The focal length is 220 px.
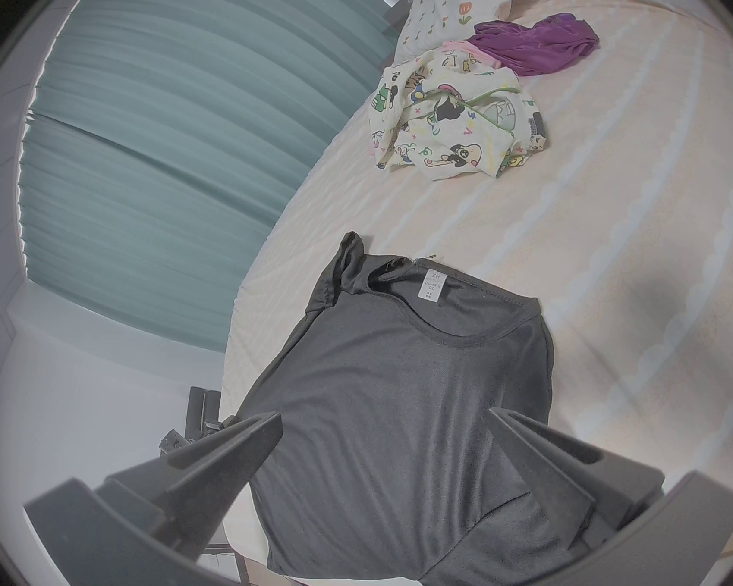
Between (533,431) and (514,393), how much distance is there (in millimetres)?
98

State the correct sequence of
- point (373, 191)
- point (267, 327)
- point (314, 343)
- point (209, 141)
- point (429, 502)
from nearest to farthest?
point (429, 502), point (314, 343), point (373, 191), point (267, 327), point (209, 141)

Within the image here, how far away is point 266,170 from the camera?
1.296 m

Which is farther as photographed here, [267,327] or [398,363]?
[267,327]

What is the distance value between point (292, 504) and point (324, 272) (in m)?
0.405

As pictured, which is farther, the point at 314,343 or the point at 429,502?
the point at 314,343

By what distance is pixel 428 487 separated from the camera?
151mm

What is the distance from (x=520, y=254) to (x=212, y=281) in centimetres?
211.9

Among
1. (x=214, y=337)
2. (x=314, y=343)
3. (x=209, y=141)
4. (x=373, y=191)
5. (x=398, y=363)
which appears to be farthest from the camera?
(x=214, y=337)

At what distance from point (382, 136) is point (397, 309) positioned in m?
0.293

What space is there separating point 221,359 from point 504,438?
2.875 metres

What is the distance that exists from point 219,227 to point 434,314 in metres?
1.743

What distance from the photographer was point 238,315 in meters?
1.127

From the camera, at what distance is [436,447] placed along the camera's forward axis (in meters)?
0.163

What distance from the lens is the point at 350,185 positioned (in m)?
0.533

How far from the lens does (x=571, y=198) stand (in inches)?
5.75

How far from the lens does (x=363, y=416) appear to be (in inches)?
9.45

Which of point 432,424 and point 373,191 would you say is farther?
point 373,191

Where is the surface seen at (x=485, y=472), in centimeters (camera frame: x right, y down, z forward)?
(8.8, 13.4, 12.4)

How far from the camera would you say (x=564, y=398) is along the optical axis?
112 millimetres

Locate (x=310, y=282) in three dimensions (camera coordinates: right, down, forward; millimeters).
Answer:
(-123, -23, 490)

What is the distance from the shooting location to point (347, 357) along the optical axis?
0.298 metres

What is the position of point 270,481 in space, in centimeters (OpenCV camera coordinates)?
(-19.2, 36.2, 33.4)
